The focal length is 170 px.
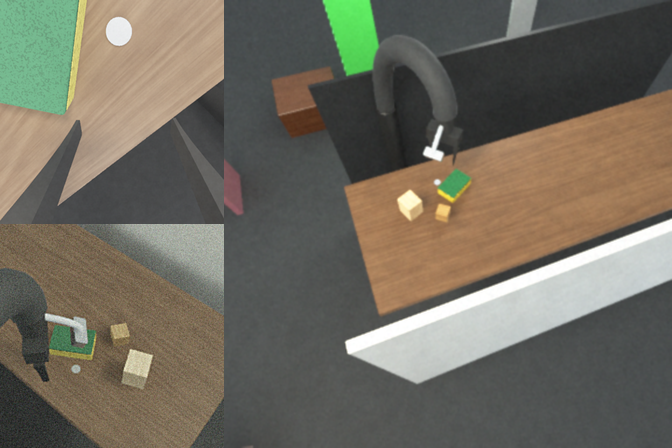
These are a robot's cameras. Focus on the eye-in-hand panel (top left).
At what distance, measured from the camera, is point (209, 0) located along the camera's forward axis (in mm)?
140

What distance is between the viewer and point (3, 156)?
0.749ft

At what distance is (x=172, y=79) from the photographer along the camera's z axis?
0.17m

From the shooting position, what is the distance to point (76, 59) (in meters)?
0.15

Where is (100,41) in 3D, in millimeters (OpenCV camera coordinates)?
(-11, -65, 159)

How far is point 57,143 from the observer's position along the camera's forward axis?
21.6 cm

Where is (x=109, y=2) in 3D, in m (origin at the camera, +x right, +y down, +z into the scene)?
(-0.002, -0.092, 0.145)

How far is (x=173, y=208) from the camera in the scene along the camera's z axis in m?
0.51

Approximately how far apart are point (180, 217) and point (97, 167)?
39.0 centimetres

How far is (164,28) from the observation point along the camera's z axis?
15.2 centimetres

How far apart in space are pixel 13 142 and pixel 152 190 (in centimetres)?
53.5

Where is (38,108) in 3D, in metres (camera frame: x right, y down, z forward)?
(-0.062, -0.003, 0.153)

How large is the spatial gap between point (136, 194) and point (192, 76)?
0.61 m

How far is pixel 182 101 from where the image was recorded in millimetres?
185

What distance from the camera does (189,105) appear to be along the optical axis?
29.81 inches
